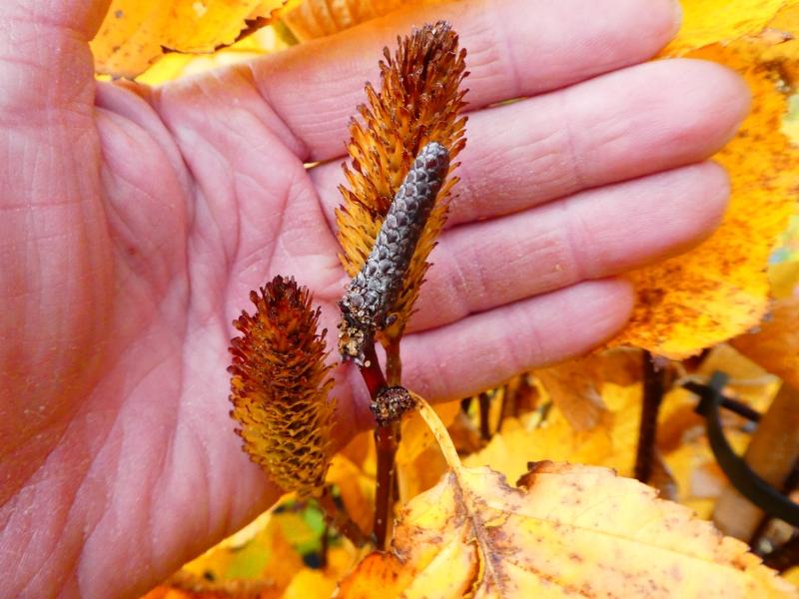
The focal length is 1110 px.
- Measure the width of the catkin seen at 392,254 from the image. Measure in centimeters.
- About 0.7 centimetres
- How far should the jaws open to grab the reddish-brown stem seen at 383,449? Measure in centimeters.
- About 0.4 centimetres
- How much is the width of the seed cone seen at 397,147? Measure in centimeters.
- About 2.0 centimetres
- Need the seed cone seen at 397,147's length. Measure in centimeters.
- About 5.7 centimetres
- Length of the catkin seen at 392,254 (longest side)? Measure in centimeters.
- About 4.0 centimetres
